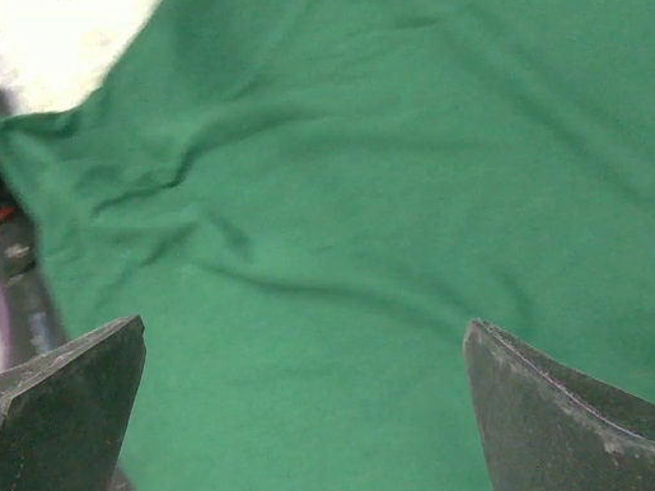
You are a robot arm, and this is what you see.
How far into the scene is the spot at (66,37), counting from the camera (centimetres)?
52.6 cm
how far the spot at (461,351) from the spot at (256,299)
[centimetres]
14.4 cm
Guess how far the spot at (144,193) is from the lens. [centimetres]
42.8 cm
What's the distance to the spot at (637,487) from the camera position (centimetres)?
6.7 cm
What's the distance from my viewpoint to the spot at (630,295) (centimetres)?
27.4 cm
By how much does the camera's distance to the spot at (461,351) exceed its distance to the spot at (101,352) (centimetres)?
18.9 cm
